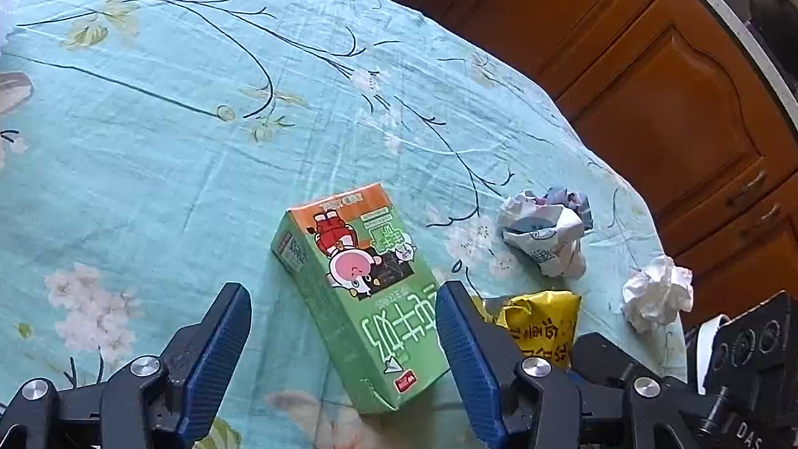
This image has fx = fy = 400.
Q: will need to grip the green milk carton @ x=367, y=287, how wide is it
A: The green milk carton @ x=367, y=287: about 5.1 cm.
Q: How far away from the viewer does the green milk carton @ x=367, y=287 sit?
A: Its depth is about 14.5 cm.
